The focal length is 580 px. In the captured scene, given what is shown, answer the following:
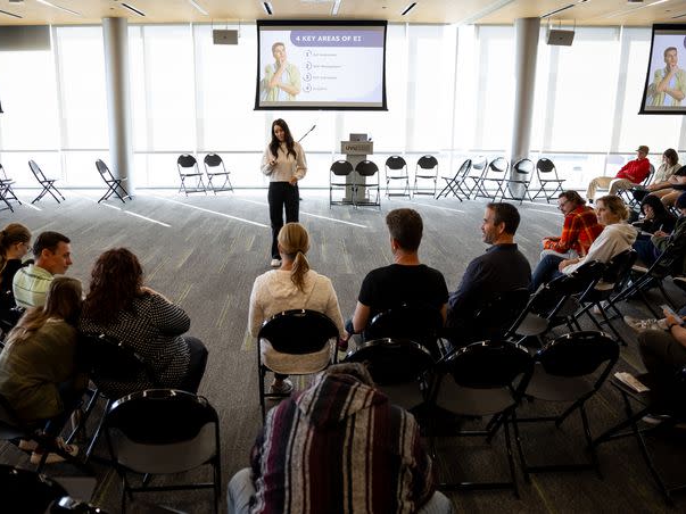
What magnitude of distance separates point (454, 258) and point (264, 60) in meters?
5.82

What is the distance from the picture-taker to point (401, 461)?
5.42 feet

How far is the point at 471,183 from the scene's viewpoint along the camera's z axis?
43.0 ft

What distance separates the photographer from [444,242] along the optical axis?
8015 mm

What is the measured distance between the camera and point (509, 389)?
3015 millimetres

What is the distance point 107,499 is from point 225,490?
56cm

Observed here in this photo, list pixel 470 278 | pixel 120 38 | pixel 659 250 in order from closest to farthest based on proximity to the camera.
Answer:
pixel 470 278 < pixel 659 250 < pixel 120 38

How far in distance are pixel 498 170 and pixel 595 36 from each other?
12.3 ft

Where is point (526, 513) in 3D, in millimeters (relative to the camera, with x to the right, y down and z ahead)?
(847, 1193, 2754)

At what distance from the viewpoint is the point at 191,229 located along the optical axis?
8.62 m

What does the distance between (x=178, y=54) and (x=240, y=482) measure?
1158 centimetres

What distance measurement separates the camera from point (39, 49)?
1144cm

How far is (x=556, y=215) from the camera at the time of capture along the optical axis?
10271 millimetres

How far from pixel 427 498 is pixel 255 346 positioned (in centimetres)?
276

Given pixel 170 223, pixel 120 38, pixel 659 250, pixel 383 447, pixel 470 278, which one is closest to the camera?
pixel 383 447

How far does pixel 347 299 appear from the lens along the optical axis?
5581 mm

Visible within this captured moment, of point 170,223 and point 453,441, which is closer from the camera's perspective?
point 453,441

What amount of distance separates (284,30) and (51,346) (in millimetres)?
9344

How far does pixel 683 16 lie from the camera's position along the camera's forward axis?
10818mm

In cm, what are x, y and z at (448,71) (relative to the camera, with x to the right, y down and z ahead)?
(222, -394, 1241)

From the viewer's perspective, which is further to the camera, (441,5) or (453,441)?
(441,5)

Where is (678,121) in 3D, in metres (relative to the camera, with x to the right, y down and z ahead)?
(7.34, -2.99, 13.26)

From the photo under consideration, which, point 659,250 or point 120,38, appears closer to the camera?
point 659,250
